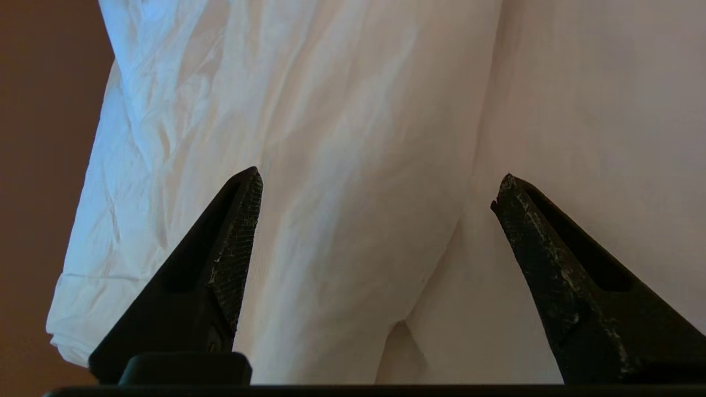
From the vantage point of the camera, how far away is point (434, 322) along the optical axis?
0.508ft

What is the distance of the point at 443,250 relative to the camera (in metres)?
0.15

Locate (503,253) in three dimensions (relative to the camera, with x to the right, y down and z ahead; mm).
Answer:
(58, 21, 139)

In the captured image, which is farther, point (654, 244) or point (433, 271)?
point (433, 271)

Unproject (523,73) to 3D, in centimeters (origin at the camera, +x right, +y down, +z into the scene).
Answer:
(7.0, -5.3, 14.9)

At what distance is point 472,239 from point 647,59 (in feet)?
0.29

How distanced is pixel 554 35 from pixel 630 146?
58 millimetres

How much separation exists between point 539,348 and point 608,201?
0.183ft

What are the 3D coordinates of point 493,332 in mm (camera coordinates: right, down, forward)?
(53, 50, 135)

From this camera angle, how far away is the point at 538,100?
0.475 ft

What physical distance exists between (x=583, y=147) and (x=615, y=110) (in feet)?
0.06

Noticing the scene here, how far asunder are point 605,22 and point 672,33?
0.02 m

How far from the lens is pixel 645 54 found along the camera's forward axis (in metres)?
0.13

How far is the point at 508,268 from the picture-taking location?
139mm

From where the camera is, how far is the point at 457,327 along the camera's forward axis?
0.15m

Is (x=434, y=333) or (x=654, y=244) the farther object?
(x=434, y=333)

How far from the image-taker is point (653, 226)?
0.364 ft

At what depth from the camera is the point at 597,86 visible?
0.14 m

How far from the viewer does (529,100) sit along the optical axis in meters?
0.15

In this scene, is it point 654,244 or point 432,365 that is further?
point 432,365

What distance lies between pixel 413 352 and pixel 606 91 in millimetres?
130
